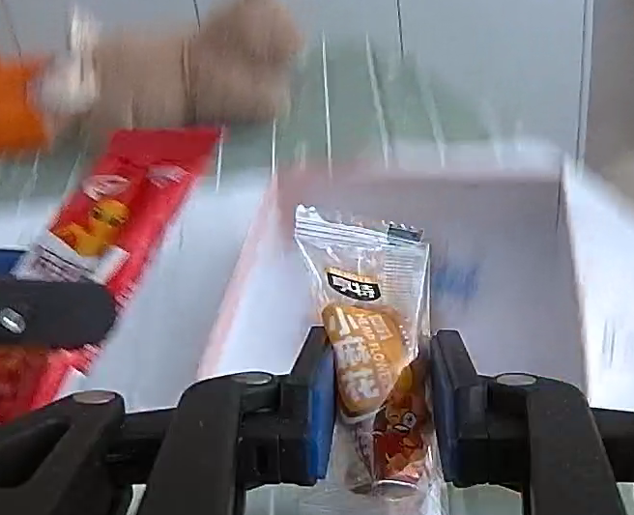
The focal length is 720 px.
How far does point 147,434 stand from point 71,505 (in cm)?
2.2

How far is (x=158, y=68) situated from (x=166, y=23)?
2.842 ft

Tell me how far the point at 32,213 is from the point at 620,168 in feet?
2.843

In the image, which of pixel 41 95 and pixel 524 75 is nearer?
pixel 41 95

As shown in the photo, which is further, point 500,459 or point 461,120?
point 461,120

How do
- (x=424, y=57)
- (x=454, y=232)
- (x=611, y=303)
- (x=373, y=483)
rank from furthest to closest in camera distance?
(x=424, y=57) > (x=454, y=232) > (x=611, y=303) > (x=373, y=483)

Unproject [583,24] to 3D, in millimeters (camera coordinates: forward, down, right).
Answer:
(1428, -499, 575)

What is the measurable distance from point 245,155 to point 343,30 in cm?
89.5

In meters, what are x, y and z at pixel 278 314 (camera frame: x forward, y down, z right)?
(0.469, 0.037, -0.025)

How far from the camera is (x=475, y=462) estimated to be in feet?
0.319

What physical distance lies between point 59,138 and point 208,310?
318 millimetres

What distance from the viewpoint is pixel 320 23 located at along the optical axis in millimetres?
1427

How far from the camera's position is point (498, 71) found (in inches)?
59.31

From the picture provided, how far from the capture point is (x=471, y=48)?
146.8 centimetres

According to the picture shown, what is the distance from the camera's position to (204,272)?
52.7cm

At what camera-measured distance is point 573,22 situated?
1.423 m

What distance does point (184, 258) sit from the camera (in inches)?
21.26

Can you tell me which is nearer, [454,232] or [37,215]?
[454,232]

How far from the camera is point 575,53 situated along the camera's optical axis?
4.839 ft

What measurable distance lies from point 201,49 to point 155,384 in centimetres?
32.1

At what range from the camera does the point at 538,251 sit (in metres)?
0.467

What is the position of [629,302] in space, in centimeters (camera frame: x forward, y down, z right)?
(43.8, 3.3, 20.2)

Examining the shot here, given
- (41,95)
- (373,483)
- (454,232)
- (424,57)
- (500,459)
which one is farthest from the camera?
(424,57)
